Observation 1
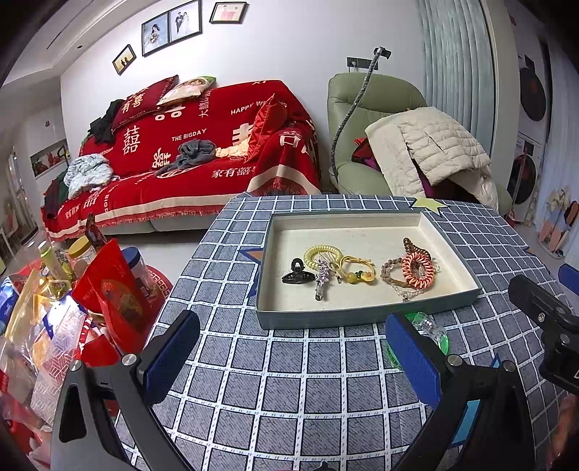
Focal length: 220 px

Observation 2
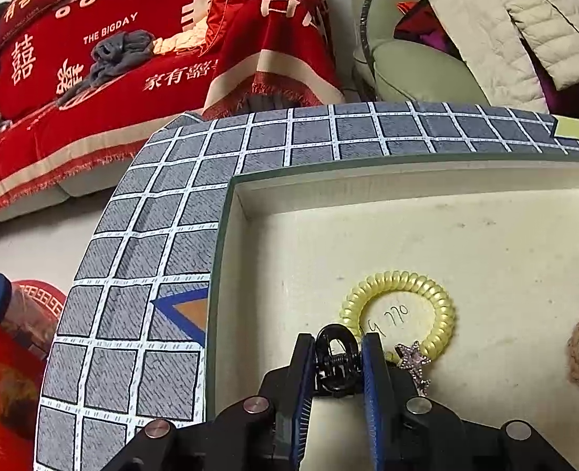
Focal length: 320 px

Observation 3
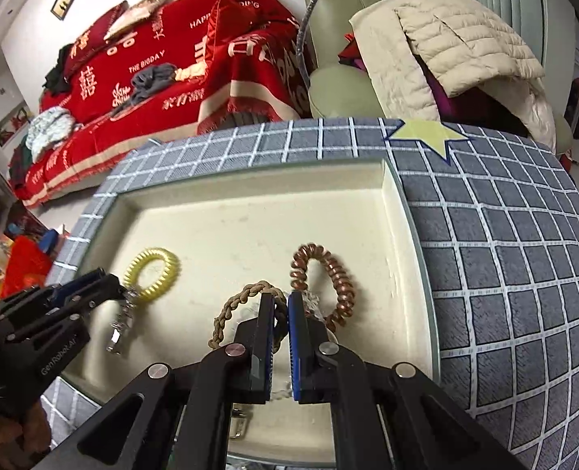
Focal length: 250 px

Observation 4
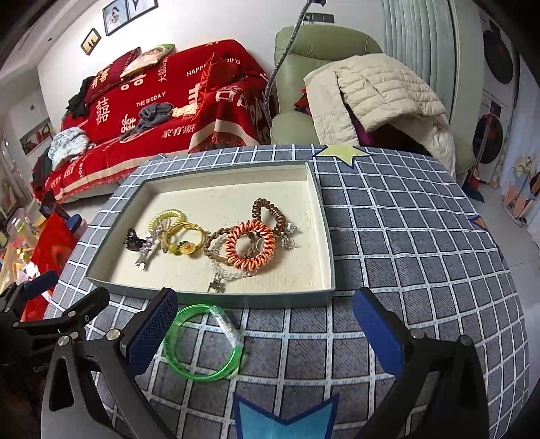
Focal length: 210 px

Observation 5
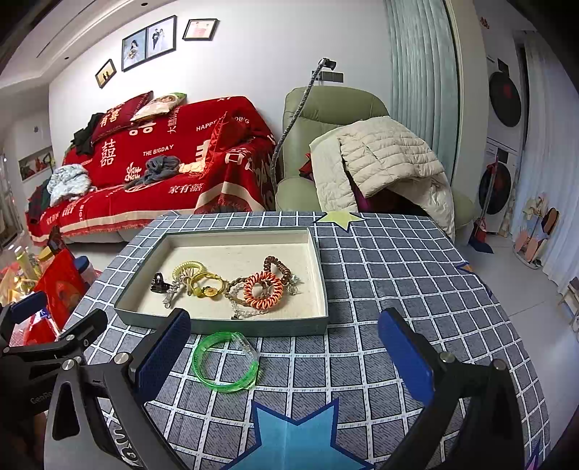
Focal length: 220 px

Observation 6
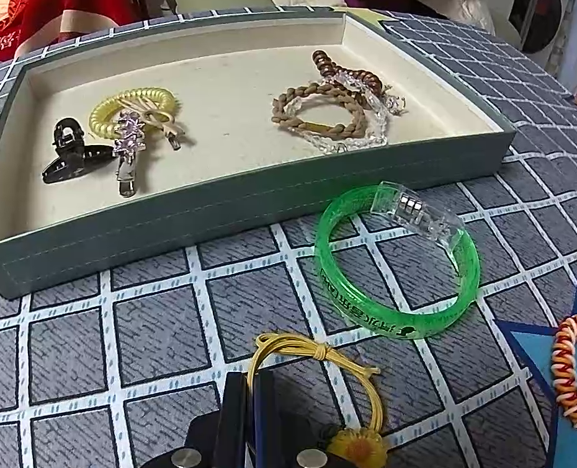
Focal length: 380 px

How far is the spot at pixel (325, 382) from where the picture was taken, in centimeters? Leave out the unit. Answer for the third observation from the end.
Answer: 13.2
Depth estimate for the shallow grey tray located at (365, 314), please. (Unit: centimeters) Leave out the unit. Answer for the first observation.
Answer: 22.3
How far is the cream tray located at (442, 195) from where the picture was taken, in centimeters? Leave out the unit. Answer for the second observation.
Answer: 20.1
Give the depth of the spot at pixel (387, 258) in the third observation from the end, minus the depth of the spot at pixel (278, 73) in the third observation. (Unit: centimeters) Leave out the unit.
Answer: -46.9
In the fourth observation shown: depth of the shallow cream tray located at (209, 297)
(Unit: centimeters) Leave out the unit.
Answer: 16.9
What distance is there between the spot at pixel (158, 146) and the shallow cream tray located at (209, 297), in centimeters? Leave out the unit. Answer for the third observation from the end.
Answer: 108.1
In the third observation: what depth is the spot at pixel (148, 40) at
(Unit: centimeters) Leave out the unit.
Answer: 100.6
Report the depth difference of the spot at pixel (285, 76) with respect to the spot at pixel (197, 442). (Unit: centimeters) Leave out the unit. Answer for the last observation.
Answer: 19.8
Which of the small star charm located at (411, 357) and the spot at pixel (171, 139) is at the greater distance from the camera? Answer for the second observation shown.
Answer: spot at pixel (171, 139)
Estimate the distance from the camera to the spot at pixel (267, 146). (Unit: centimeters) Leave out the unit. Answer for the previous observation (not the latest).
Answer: 142.8
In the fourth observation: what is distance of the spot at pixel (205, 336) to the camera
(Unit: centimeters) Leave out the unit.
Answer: 17.2
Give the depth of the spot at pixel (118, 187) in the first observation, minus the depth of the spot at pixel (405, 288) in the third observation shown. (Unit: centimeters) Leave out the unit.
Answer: 101.1
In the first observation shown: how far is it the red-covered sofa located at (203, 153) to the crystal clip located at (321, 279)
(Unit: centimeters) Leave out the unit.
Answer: 132.3
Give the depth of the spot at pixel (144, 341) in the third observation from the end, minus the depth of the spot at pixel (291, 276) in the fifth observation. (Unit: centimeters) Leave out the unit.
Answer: -25.9
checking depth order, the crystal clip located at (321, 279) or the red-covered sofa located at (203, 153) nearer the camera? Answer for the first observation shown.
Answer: crystal clip
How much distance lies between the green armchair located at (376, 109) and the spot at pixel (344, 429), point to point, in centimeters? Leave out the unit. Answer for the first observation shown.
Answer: 146.8
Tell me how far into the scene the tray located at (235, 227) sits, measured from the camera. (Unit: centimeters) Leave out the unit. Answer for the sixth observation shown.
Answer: 16.7
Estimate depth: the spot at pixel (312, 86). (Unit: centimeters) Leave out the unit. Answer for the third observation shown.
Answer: 58.1
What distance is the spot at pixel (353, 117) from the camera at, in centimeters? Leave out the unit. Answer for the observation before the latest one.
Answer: 117.4
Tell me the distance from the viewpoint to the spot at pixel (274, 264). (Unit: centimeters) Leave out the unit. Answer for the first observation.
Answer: 32.5
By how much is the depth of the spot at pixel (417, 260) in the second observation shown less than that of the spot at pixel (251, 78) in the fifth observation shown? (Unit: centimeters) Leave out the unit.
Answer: 125.1
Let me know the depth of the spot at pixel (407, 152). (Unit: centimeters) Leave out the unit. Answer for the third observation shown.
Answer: 24.7
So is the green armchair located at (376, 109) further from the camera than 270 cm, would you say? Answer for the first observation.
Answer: Nope.
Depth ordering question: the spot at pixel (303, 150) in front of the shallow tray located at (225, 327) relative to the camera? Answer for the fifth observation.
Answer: Nope.
